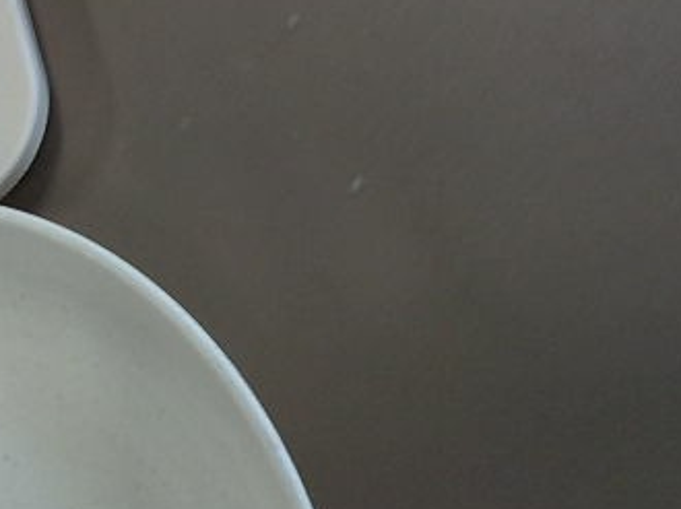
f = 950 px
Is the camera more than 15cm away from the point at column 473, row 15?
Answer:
Yes.
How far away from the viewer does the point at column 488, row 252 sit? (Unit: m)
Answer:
Approximately 0.245m.
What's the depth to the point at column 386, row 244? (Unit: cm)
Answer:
Approximately 25.4cm.
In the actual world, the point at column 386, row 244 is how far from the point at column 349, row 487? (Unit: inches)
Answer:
Approximately 2.5in.
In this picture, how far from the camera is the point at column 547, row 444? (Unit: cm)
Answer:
Approximately 23.2cm.
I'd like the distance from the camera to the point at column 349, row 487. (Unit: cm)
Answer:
Approximately 24.5cm.
